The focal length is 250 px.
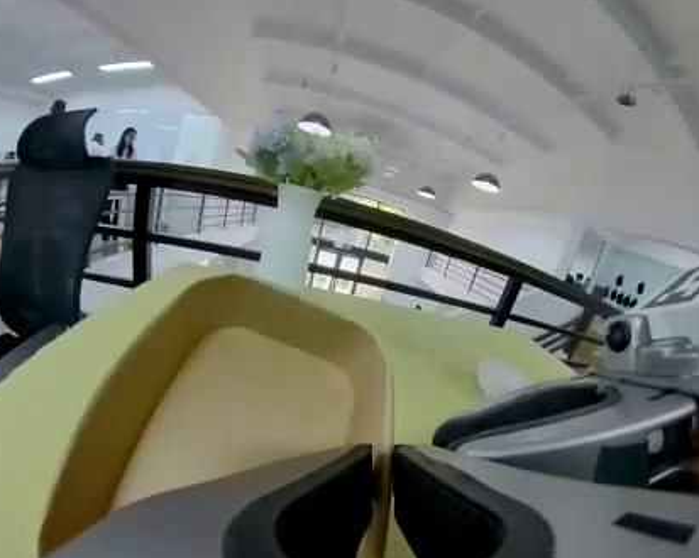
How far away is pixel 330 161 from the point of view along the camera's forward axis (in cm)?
38.9

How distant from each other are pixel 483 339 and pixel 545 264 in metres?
4.830

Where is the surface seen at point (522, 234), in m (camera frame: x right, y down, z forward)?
(3.532, -1.045, 4.632)

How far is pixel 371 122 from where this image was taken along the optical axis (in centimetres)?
486.9

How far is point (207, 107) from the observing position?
3.780 metres

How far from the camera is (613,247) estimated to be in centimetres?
384.1

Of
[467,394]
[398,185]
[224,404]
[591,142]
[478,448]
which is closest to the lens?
[478,448]

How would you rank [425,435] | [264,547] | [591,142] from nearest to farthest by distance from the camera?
[264,547] → [425,435] → [591,142]

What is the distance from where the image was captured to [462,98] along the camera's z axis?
3.755 metres

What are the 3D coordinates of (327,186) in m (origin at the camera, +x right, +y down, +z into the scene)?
(-0.039, -0.158, 0.436)

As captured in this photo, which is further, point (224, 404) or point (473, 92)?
point (473, 92)

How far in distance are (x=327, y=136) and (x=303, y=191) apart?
97 millimetres

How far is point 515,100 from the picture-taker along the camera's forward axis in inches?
129.43

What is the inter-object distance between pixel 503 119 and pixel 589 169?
5.998 feet

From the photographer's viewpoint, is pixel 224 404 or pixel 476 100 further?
pixel 476 100

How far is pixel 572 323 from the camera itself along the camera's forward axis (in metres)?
2.943

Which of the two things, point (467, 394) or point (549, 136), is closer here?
point (467, 394)

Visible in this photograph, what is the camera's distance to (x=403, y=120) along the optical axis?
4693 millimetres

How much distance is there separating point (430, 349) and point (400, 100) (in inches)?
201.79

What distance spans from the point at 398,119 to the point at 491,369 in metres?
5.462

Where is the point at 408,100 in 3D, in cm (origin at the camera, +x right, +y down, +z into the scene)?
(97.7, -328.4, 420.2)

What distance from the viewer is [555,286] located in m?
0.939

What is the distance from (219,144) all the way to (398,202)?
13.339 feet
